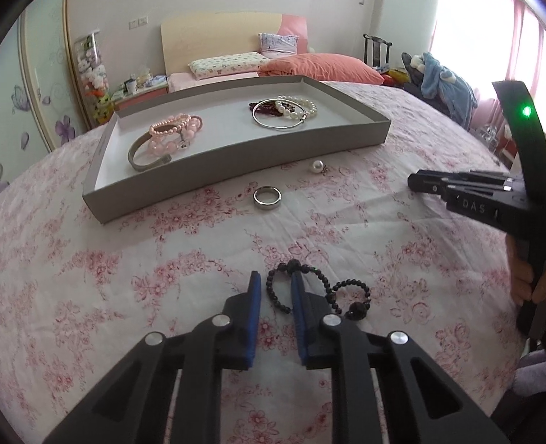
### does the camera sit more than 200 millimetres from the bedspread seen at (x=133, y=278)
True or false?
false

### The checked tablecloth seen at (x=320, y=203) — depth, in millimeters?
no checked tablecloth in this image

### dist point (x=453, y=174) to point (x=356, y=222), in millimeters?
120 millimetres

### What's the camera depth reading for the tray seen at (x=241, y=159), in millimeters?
174 millimetres

